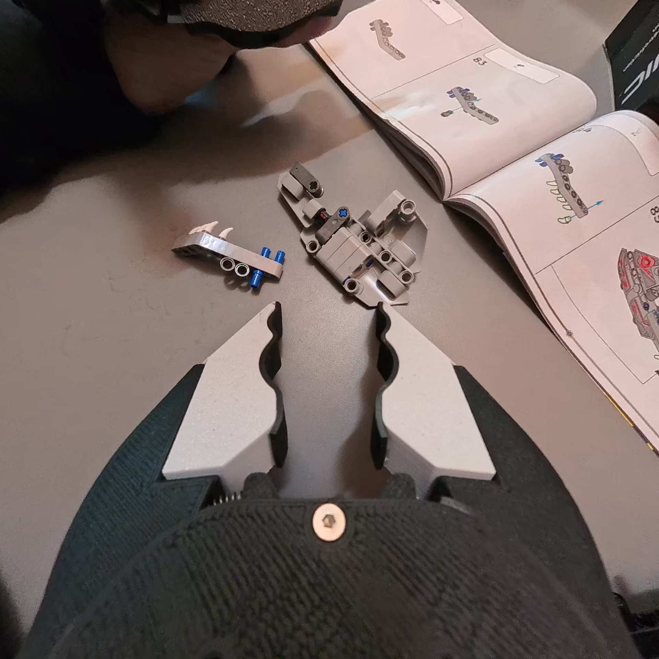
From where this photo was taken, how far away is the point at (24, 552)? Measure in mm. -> about 123 millimeters
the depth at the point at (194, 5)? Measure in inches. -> about 4.6 inches
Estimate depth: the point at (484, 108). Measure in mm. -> about 179 millimeters
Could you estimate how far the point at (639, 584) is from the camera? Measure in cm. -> about 12.1 centimeters
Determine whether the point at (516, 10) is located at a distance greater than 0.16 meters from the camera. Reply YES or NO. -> YES
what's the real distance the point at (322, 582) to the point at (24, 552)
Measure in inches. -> about 6.6 inches
